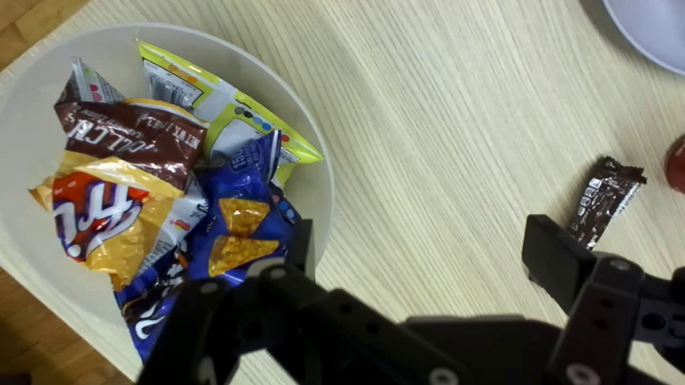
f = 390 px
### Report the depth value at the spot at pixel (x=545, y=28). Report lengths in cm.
I'd say 29.3 cm.

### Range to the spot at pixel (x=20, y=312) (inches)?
Maybe 52.7 in.

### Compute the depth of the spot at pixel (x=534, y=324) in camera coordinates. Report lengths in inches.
About 3.8 in from the camera.

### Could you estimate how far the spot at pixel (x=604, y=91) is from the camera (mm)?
310 mm or so.

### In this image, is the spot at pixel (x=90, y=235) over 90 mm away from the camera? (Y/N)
Y

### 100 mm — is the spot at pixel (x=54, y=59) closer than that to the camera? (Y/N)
N

